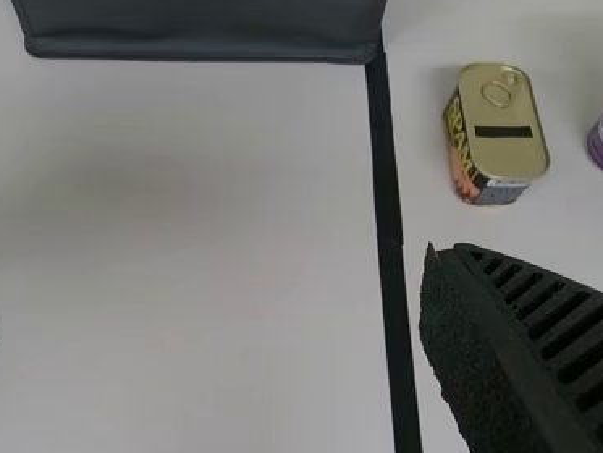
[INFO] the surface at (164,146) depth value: 50.2cm
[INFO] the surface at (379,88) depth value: 54.3cm
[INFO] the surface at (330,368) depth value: 44.0cm
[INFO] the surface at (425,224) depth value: 49.3cm
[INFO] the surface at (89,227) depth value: 46.8cm
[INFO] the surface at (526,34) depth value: 58.1cm
